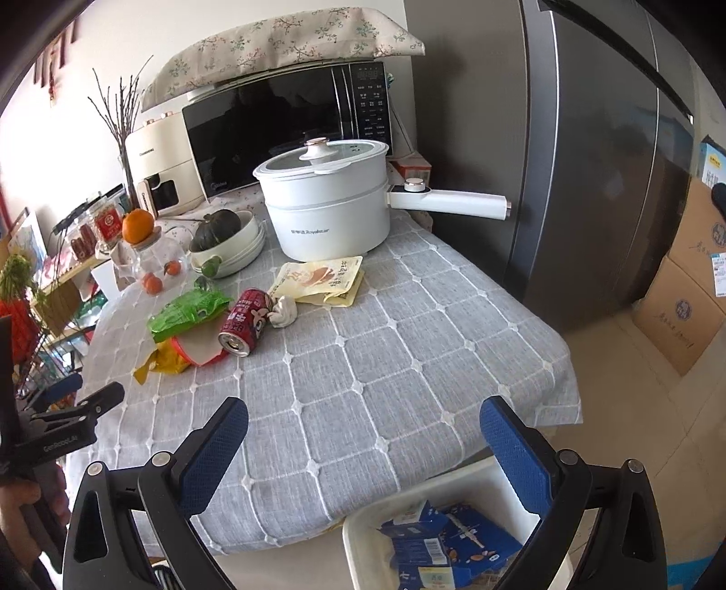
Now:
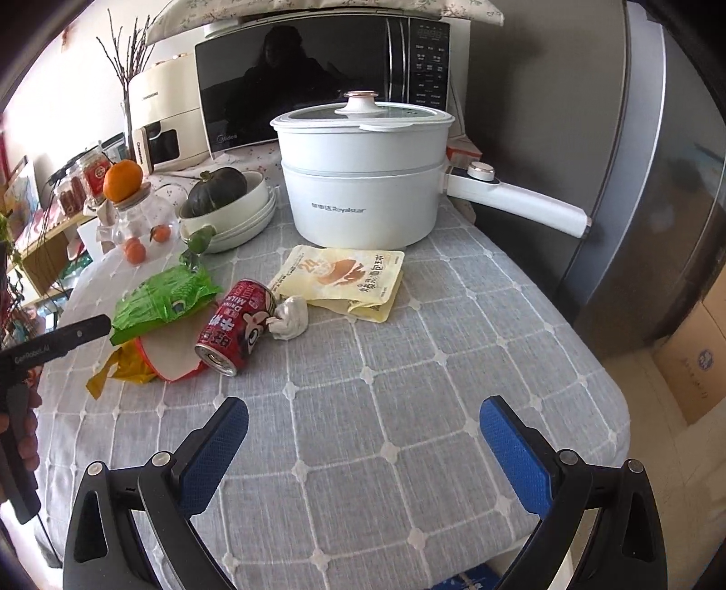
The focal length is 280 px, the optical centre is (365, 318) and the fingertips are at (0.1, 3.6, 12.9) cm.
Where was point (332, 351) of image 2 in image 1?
[315, 329]
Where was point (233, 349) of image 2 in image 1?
[246, 333]
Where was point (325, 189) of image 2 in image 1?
[298, 219]
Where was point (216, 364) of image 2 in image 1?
[233, 349]
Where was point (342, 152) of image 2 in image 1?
[306, 191]
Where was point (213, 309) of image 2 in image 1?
[227, 313]
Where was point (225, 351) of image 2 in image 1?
[241, 335]
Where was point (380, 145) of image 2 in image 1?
[331, 182]
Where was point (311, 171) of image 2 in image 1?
[287, 207]
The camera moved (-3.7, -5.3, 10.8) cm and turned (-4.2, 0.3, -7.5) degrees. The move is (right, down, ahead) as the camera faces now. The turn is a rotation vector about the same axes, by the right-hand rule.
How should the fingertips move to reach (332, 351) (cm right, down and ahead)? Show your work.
Match in image 1: (315, 329)
Lens distortion: small
With the camera's turn undone = (315, 329) rotated by (4.2, -0.3, 7.5) degrees = (314, 302)
Shift in y = 302 - 351 = -49 px
Pixels from centre = 302 - 318 = -16 px
Depth = (focal length * move down - pixels from centre * move ahead) / shift = (280 * (-5.3) - (-16) * 10.8) / (-49) = (-1484 - (-172.8)) / (-49) = -1311.2 / (-49) = 26.8 cm
Right of the camera = (x - centre x) * depth / focal length = (332 - 365) * 26.8 / 280 = -3.2 cm
Down from the camera = (y - centre y) * depth / focal length = (351 - 318) * 26.8 / 280 = 3.2 cm
From the fingertips = (right, down, depth) - fingertips = (-3.2, 3.2, 26.8) - (0.1, 3.6, 12.9) = (-3.3, -0.4, 13.9) cm
Between the fingers? no
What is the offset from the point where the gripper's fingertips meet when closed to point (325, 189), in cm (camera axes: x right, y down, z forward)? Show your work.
Match in image 1: (298, 219)
Lens distortion: too large to triangulate
Estimated depth ≈ 27.7 cm
Right of the camera ≈ -4.3 cm
Down from the camera ≈ -13.9 cm
From the fingertips = (right, down, depth) - fingertips = (-4.3, -13.9, 27.7) - (0.1, 3.6, 12.9) = (-4.4, -17.5, 14.8) cm
Between the fingers? no
